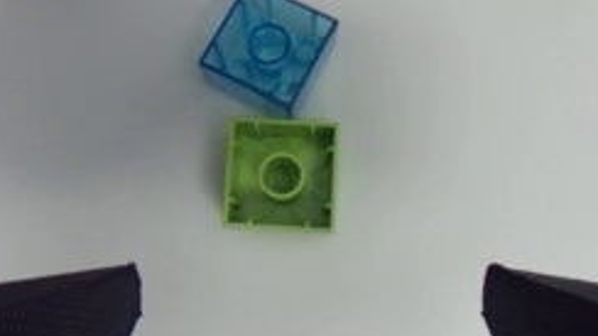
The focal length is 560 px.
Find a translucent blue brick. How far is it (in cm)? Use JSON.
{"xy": [268, 50], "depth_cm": 17.0}
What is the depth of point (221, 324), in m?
0.167
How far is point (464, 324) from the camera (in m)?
0.170
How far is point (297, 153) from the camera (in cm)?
16.8
